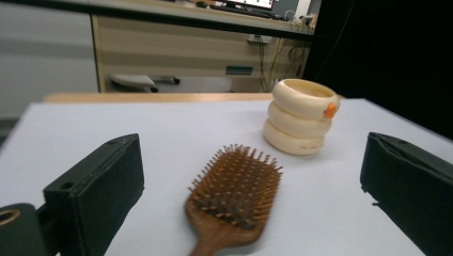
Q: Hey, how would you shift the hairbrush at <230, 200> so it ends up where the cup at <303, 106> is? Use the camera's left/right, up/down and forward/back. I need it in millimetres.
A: 105 mm to the right / 102 mm up / 97 mm forward
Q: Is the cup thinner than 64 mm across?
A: No
